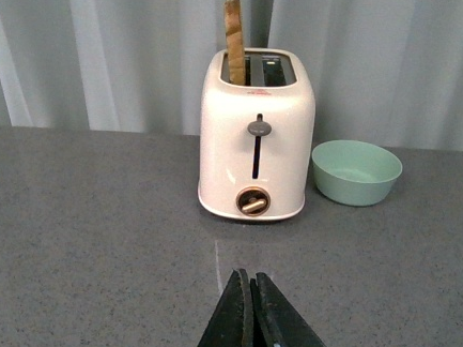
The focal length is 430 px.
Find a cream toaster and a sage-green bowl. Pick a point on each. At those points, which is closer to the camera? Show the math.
Cream toaster: pixel (257, 123), depth ≈ 43.4 cm
Sage-green bowl: pixel (350, 168), depth ≈ 64.3 cm
Depths: 43.4 < 64.3
Answer: cream toaster
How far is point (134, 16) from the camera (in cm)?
66.0
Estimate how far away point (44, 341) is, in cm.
38.0
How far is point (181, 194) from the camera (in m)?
0.591
